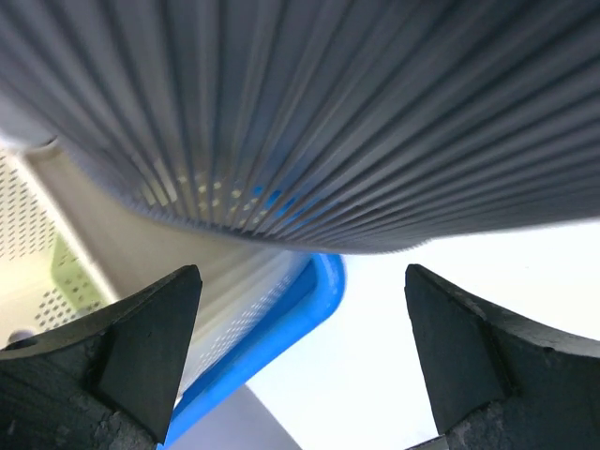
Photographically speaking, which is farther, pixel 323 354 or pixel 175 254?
pixel 323 354

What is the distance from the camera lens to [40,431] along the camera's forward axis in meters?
0.063

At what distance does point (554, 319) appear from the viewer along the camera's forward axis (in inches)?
11.33

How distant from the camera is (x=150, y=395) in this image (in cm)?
10.1

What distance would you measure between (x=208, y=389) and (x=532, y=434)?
1.004ft

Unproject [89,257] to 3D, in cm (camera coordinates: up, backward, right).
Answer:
(-1.4, -15.3, -9.1)

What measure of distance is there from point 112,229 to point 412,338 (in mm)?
289

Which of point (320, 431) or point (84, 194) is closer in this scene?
point (84, 194)

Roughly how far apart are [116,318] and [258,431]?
0.508m

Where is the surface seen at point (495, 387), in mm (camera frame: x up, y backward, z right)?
(-35, -78, 41)

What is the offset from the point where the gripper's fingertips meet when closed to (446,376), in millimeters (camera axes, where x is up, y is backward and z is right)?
(-25, 44, 43)

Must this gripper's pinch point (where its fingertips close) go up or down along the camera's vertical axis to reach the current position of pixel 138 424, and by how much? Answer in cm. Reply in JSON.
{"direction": "down", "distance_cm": 3.3}

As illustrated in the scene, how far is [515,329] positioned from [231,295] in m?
0.150

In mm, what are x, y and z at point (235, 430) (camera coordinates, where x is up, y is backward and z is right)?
(-286, -504, -97)

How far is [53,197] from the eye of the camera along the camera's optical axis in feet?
0.518

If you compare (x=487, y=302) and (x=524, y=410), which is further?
(x=487, y=302)

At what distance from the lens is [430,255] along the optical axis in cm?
31.8

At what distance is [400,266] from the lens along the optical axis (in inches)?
13.17

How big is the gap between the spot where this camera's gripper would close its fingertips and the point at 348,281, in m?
0.224

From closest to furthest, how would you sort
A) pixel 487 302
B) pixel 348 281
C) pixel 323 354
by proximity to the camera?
pixel 487 302
pixel 348 281
pixel 323 354

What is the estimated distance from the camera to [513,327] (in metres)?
0.083

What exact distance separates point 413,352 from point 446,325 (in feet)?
0.913

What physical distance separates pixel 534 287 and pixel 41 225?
503mm

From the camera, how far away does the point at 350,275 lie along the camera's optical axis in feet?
1.189

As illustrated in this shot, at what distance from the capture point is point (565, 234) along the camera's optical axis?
0.266 meters

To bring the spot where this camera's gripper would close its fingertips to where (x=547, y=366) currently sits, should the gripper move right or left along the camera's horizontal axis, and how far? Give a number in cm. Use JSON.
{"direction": "right", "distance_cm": 4.4}

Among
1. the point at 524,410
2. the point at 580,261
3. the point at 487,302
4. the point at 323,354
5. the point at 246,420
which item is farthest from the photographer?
the point at 246,420
